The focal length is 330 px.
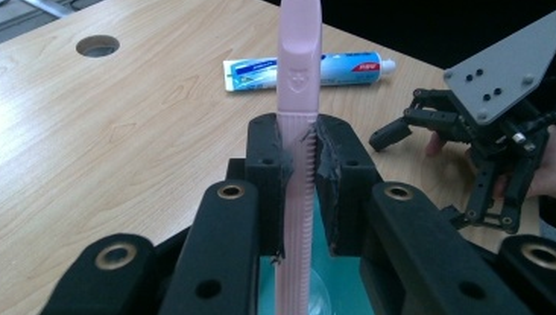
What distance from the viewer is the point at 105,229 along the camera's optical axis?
0.813 ft

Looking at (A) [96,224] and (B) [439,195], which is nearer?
(A) [96,224]

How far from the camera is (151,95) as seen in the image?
13.70 inches

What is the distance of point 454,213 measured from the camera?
0.26m

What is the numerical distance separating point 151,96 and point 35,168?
0.13 m

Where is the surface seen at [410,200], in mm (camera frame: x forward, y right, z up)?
(74, 30, -9)

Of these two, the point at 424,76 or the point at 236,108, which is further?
the point at 424,76

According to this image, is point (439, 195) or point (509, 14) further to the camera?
point (509, 14)

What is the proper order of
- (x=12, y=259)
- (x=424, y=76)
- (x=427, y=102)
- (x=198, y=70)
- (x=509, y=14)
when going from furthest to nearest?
1. (x=509, y=14)
2. (x=424, y=76)
3. (x=198, y=70)
4. (x=427, y=102)
5. (x=12, y=259)

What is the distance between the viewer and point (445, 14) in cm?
56.3

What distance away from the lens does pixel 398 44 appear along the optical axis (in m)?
0.62

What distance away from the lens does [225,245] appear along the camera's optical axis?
0.06 metres

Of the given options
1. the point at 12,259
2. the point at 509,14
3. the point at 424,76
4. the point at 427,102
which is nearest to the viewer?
the point at 12,259

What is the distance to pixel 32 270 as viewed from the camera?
222 millimetres

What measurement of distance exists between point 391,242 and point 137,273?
4.8cm

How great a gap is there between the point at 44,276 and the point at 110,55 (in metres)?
0.26

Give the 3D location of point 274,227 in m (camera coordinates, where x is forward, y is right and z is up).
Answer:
(0.085, -0.001, -0.018)

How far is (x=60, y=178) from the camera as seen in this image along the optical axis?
0.882 ft

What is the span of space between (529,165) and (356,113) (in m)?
0.18

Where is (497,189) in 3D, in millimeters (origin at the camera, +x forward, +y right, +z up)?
(265, 176, -25)

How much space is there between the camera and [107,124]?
31.4 cm

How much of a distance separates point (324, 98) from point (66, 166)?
0.27 m

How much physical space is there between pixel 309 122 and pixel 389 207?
3.6cm
